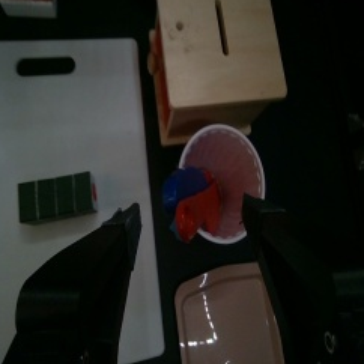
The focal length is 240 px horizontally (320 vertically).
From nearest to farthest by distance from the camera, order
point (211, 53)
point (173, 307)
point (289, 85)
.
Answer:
point (211, 53) < point (173, 307) < point (289, 85)

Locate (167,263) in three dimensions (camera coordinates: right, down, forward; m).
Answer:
(-0.021, 0.090, 0.345)

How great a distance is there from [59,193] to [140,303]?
0.512 ft

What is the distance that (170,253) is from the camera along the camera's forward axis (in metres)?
0.348

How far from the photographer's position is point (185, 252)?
353 mm

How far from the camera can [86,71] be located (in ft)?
1.193

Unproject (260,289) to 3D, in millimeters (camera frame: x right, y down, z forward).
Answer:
(123, 126, 365)

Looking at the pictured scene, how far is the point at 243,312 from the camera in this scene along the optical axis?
356mm

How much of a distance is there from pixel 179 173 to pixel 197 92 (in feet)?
0.275

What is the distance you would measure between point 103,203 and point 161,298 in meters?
0.133

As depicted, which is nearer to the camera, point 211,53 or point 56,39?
point 211,53

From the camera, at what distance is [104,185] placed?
13.56 inches

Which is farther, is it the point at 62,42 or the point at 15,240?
the point at 62,42

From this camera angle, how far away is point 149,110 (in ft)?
1.230

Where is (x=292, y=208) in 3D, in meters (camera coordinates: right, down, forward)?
(0.187, 0.033, 0.397)

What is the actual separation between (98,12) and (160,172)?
0.222 meters

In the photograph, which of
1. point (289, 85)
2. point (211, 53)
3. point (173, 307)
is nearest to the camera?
point (211, 53)

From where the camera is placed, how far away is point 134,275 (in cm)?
33.3

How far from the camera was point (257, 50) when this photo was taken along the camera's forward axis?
1.004 feet

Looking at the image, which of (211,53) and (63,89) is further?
(63,89)

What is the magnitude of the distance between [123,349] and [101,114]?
0.838 ft

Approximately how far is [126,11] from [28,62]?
166 millimetres

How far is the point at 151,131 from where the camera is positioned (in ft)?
1.214
